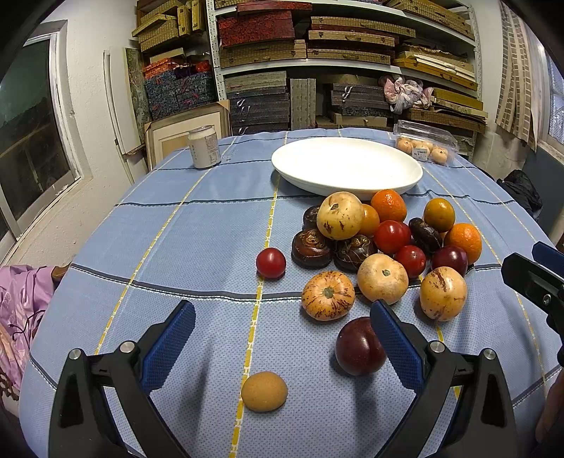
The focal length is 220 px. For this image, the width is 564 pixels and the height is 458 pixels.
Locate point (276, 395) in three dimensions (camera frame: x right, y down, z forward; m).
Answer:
(-0.004, 0.092, 0.105)

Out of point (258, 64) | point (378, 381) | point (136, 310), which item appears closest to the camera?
point (378, 381)

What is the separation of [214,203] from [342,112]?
1.241 m

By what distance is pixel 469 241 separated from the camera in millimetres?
160

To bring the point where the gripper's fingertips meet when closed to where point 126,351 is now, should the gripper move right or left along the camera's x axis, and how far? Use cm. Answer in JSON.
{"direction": "left", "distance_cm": 6.0}

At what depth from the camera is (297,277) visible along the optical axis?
0.659ft

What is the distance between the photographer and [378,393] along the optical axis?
0.367 ft

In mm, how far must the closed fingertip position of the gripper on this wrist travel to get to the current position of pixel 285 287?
63

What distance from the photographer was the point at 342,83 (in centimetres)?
107.8

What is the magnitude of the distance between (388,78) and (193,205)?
148.2cm

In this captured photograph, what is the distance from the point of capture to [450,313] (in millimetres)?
125

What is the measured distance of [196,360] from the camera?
0.141 metres

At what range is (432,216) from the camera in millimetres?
186

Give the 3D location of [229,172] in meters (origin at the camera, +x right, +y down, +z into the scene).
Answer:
(-0.107, -0.134, 0.408)

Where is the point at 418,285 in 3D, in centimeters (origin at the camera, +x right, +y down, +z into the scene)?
(13.1, 4.4, 17.7)

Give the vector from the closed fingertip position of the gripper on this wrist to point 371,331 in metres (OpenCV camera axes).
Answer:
(0.054, 0.022, -0.013)

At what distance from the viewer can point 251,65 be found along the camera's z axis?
99.7 cm

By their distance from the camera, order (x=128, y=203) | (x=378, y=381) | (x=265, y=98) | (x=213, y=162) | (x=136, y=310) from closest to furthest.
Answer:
(x=378, y=381), (x=136, y=310), (x=128, y=203), (x=213, y=162), (x=265, y=98)

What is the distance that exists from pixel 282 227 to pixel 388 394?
0.207 m

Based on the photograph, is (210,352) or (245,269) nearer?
(210,352)

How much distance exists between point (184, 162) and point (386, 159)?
47.3cm

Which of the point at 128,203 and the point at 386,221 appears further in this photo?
the point at 128,203

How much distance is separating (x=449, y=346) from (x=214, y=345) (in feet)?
0.640

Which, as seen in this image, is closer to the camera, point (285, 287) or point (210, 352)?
point (210, 352)

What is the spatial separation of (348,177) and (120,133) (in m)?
1.498

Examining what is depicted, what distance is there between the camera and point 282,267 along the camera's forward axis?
0.194 metres

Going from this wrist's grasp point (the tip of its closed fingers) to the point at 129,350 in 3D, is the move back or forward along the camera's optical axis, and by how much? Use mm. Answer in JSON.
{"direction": "back", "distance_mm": 71}
